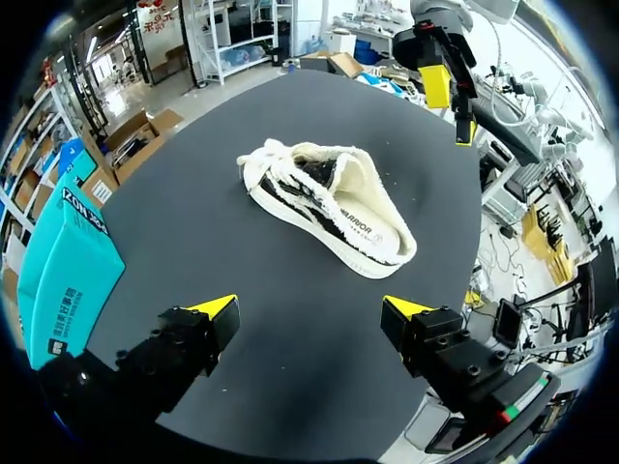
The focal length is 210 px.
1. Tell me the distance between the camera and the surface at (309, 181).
190 mm
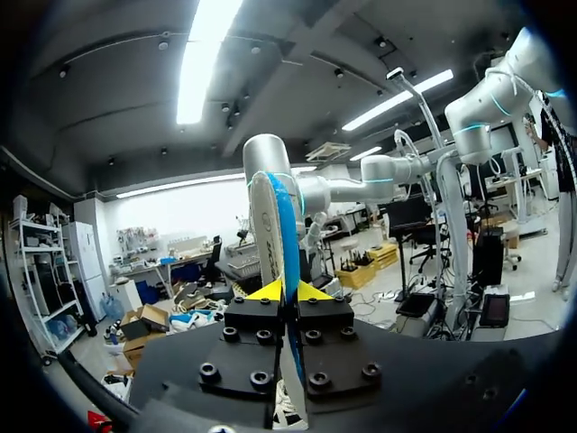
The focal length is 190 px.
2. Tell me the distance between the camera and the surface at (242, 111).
2888 mm
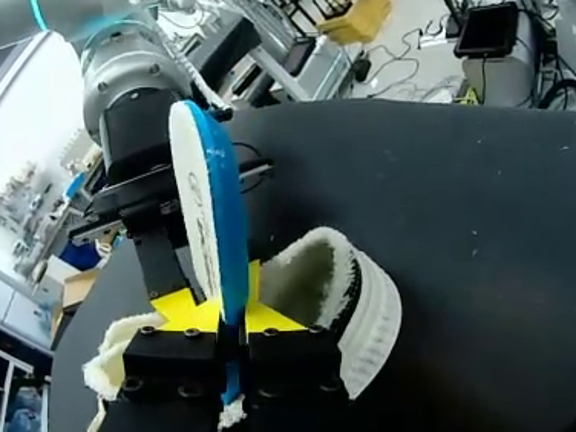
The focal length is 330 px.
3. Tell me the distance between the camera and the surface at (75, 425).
317 mm
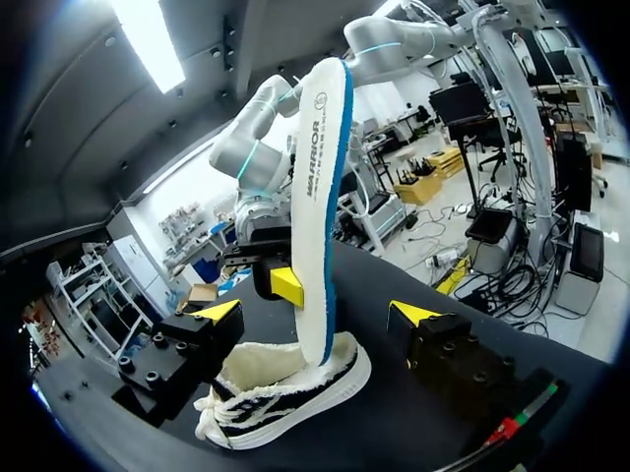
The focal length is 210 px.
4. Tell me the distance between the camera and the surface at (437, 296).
241 mm
